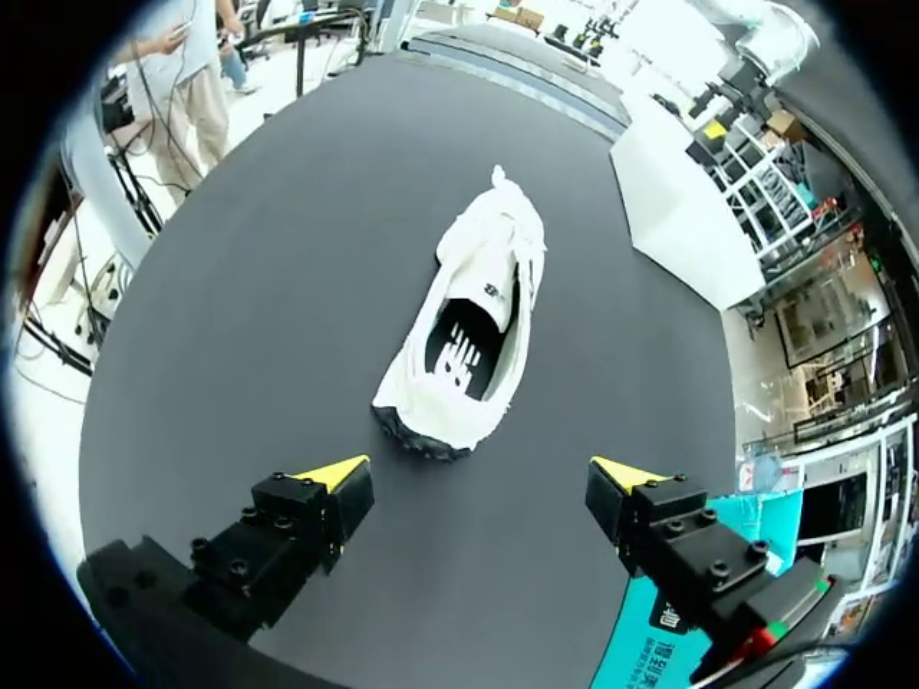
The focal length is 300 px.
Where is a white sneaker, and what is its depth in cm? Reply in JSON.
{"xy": [498, 264], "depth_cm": 22.2}
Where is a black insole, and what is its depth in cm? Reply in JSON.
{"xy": [464, 323], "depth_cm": 24.6}
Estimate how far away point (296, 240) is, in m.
0.256
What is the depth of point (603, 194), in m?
0.488
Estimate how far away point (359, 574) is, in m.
0.182
